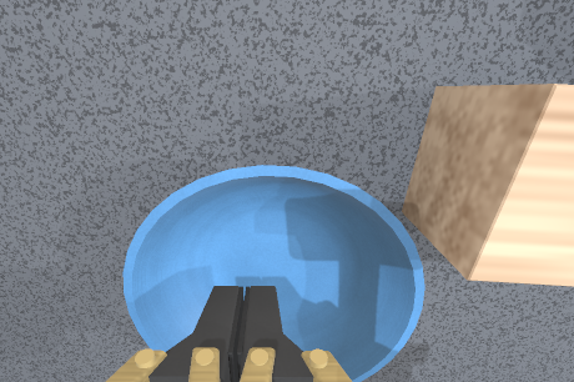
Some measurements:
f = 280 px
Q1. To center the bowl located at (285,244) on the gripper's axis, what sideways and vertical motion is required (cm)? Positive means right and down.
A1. (2, -2)

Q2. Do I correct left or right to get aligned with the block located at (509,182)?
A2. right

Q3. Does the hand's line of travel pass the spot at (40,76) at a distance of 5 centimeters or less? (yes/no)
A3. no

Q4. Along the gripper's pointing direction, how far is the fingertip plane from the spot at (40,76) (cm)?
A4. 3

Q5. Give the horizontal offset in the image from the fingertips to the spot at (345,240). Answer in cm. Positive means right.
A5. 4

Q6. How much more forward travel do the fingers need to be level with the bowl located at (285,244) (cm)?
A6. 2

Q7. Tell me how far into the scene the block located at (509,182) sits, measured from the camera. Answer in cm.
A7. 6

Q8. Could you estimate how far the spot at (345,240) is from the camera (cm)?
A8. 11

